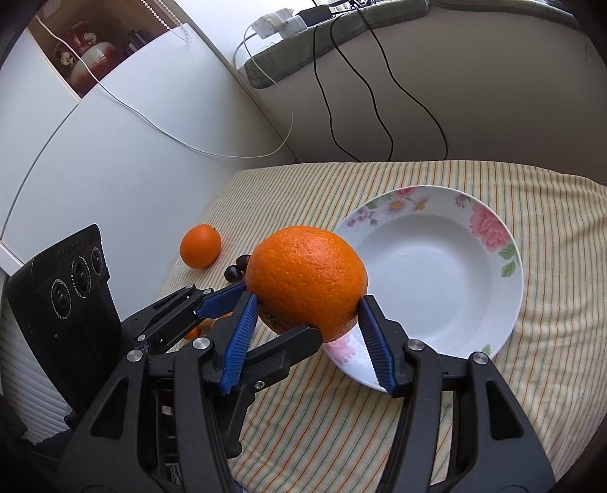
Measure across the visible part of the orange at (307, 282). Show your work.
Real size ≈ 6.5 cm
Endpoints: (246, 271), (365, 293)
Apparent size = √((365 − 246)² + (293 − 271)²) = 121 px
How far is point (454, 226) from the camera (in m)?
0.177
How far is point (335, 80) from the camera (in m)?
0.355
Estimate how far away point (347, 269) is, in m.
0.114
